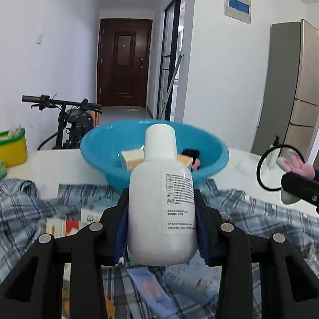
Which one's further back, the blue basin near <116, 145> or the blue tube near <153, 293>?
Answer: The blue basin is more distant.
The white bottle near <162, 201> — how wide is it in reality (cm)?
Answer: About 3.5 cm, judging by the image.
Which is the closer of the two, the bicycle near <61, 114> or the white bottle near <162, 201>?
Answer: That would be the white bottle.
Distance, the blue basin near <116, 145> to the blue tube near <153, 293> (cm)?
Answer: Best guess: 38.6 cm.
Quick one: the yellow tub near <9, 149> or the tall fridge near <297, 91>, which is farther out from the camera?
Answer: It would be the tall fridge.
